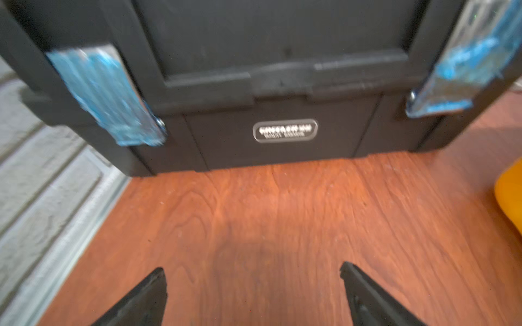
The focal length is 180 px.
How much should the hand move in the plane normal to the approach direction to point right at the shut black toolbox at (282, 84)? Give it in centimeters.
right by 1.8cm, up by 7.7cm

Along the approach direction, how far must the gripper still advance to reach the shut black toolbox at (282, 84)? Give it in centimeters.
8.1cm

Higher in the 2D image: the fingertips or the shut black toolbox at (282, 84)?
the shut black toolbox at (282, 84)

